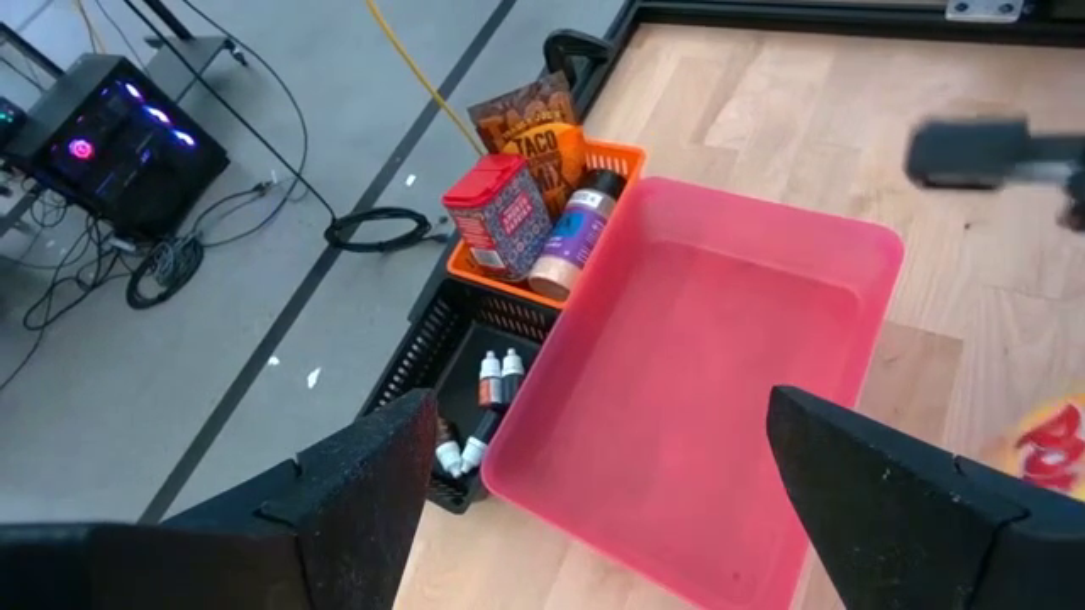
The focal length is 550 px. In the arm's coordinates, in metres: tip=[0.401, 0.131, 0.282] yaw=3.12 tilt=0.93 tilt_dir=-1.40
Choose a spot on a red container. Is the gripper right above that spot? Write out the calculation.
Red container: at (729, 302)
Spot straight below the gripper: (678, 573)
Error right in the image: about 0.062 m
Error up in the image: about 0.184 m
Image right, in the arm's axes = (cos(yaw), sin(yaw)) = (cos(3.12), sin(3.12)) = (-1.000, 0.022)
Image up, in the arm's axes = (-sin(yaw), cos(yaw)) = (-0.022, -1.000)
Move = error right * image right + error up * image up = 0.062 * (-1.000, 0.022) + 0.184 * (-0.022, -1.000) = (-0.066, -0.183) m
Goal = tip + move = (0.401, 0.131) + (-0.066, -0.183) = (0.335, -0.052) m
Length of the move = sqrt((-0.066)^2 + (-0.183)^2) = 0.195 m
Lined up (within 0.02 m)? 0.195 >= 0.02, so no
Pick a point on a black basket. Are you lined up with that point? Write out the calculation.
Black basket: at (477, 319)
Spot straight below the gripper: (678, 573)
Error right in the image: about -0.141 m
Error up in the image: about 0.197 m
Image right, in the arm's axes = (cos(yaw), sin(yaw)) = (cos(3.12), sin(3.12)) = (-1.000, 0.022)
Image up, in the arm's axes = (-sin(yaw), cos(yaw)) = (-0.022, -1.000)
Move = error right * image right + error up * image up = -0.141 * (-1.000, 0.022) + 0.197 * (-0.022, -1.000) = (0.137, -0.200) m
Goal = tip + move = (0.401, 0.131) + (0.137, -0.200) = (0.538, -0.069) m
Length of the move = sqrt(0.137^2 + (-0.200)^2) = 0.242 m
Lined up (within 0.02 m)? 0.242 >= 0.02, so no
